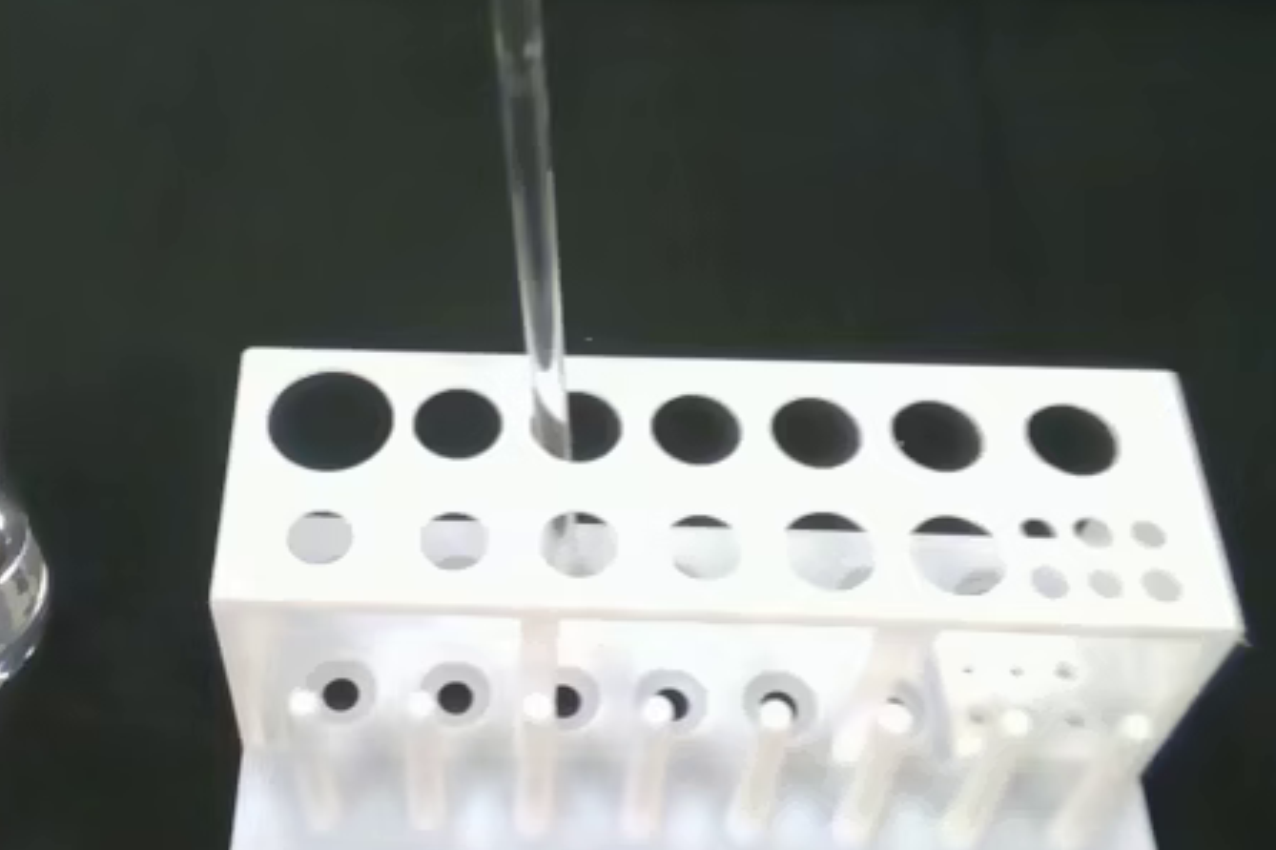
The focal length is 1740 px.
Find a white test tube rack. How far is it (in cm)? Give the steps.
Location: (876, 639)
Endpoints: (215, 612), (1235, 642)
Apparent span = sqrt((1235 - 215)**2 + (642 - 612)**2) = 1020 px
Real span ~ 22.5 cm
Distance from the camera = focal length * real span / apparent span = 1740 * 22.5 / 1020 = 38.4 cm
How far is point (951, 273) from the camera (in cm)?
56.0
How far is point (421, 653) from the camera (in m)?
0.469
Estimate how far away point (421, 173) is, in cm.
58.5
